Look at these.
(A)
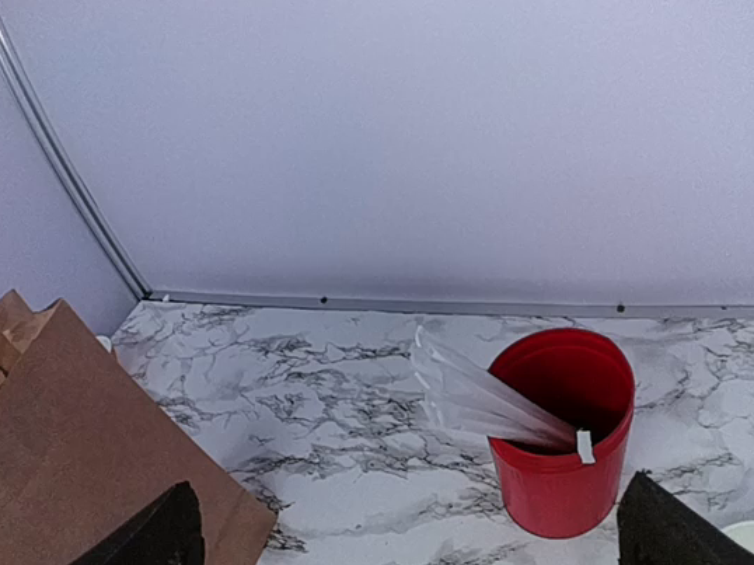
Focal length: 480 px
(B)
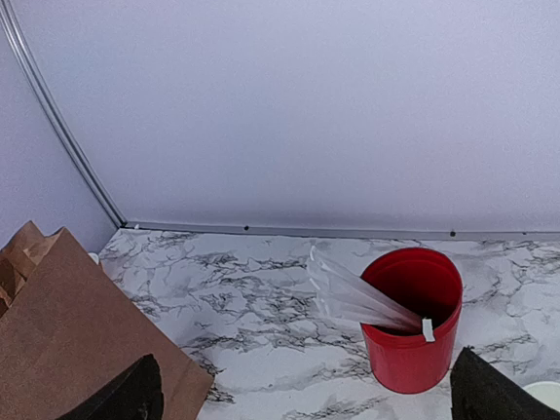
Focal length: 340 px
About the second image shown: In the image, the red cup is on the right.
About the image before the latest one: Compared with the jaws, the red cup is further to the right in the image.
